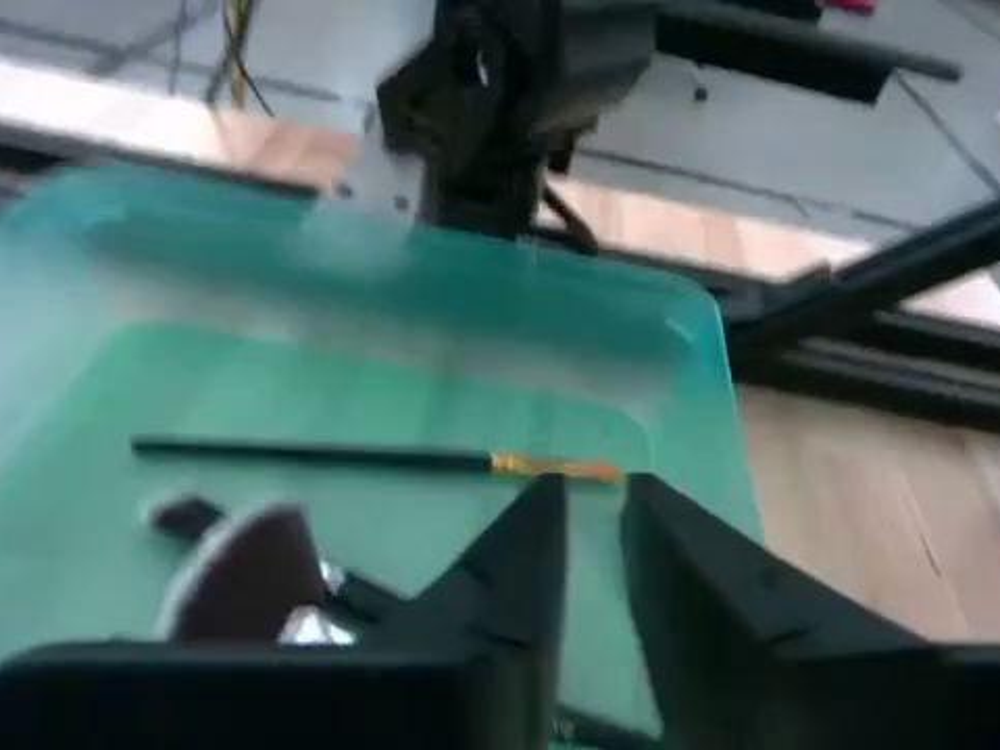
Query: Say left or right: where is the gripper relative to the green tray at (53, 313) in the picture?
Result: Right.
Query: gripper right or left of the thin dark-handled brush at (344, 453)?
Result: Right.
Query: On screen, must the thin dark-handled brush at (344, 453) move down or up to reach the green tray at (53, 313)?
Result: Up.
